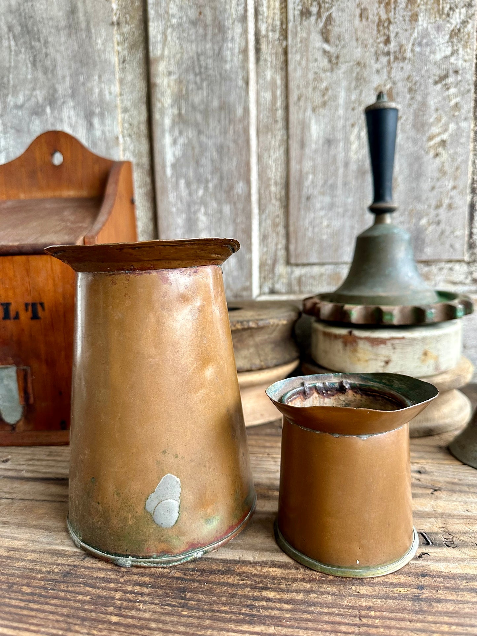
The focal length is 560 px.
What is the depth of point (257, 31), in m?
0.566
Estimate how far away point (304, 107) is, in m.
0.570
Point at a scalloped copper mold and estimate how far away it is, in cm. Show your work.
Position in the image: (390, 312)
Opposite edges: (303, 310), (472, 309)
Size in the image = √((472 - 303)² + (310 - 309)²) = 169 px
Actual size ≈ 13.3 cm
Distance = focal length · actual size / size in the image = 560 · 13.3 / 169 = 44.1 cm
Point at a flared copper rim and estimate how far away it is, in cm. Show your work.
Position in the image: (146, 253)
Opposite edges: (46, 252), (239, 248)
Size in the image = √((239 - 46)² + (252 - 248)²) = 193 px
Actual size ≈ 10.3 cm
Distance = focal length · actual size / size in the image = 560 · 10.3 / 193 = 29.9 cm
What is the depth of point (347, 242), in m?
0.587
